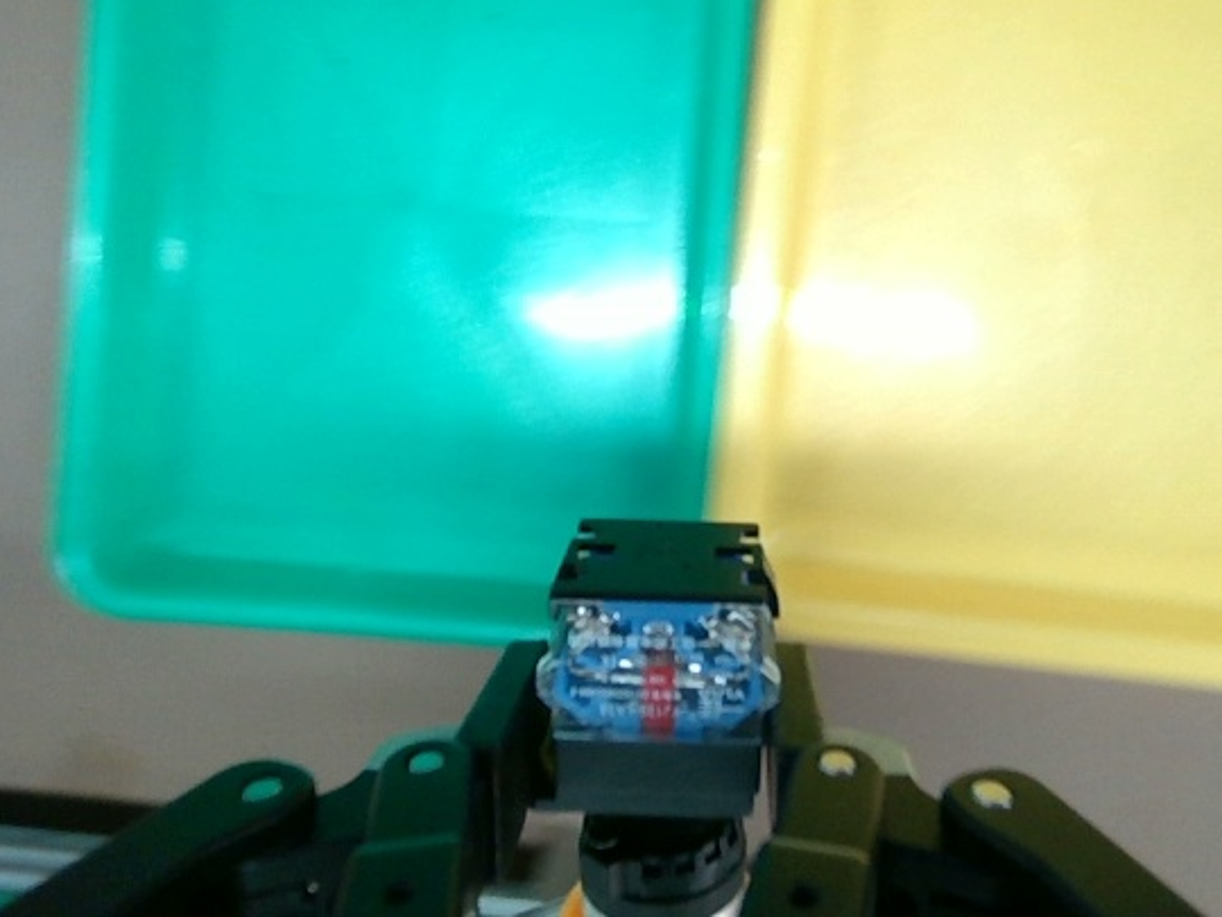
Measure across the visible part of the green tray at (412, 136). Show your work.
Real size ~ 24.9 cm
Opposite edges: (77, 196), (729, 245)
Size in the image = sqrt((729 - 77)**2 + (245 - 196)**2) = 654 px
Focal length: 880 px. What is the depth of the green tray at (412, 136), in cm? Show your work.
Depth = focal length * real size / size in the image = 880 * 24.9 / 654 = 33.5 cm
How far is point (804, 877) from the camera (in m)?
0.089
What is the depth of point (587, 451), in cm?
35.3
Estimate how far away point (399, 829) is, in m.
0.103
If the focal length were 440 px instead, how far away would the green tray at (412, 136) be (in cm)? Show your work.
Depth = focal length * real size / size in the image = 440 * 24.9 / 654 = 16.8 cm
